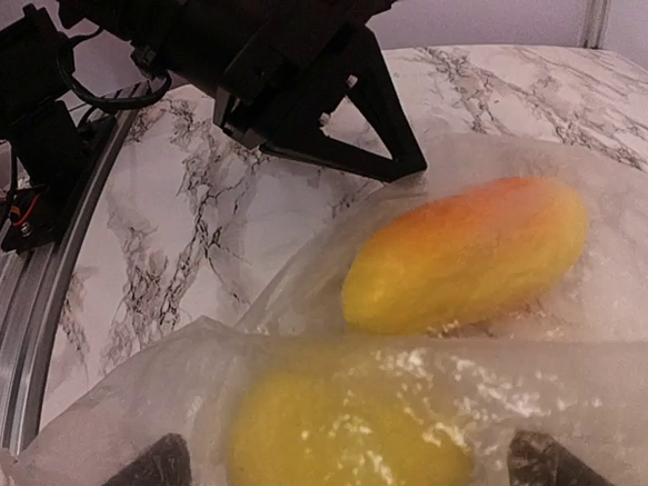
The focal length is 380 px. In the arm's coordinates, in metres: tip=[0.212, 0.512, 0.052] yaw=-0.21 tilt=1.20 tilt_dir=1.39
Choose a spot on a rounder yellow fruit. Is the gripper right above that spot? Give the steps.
Rounder yellow fruit: pixel (331, 456)
Where the gripper would land: (347, 458)
Error right in the picture: about -0.004 m
Error up in the picture: about -0.001 m
Picture right, in the arm's axes = (cos(yaw), sin(yaw)) = (cos(-0.21), sin(-0.21)) = (0.978, -0.208)
Picture up, in the arm's axes = (-sin(yaw), cos(yaw)) = (0.208, 0.978)
Move = error right * picture right + error up * picture up = -0.004 * (0.978, -0.208) + (-0.001) * (0.208, 0.978) = (-0.004, 0.000) m
Target = tip + move = (0.212, 0.512) + (-0.004, 0.000) = (0.208, 0.512) m
Distance to move = sqrt((-0.004)^2 + 0.000^2) = 0.004 m
Lined up (within 0.02 m)? 0.004 < 0.02, so yes
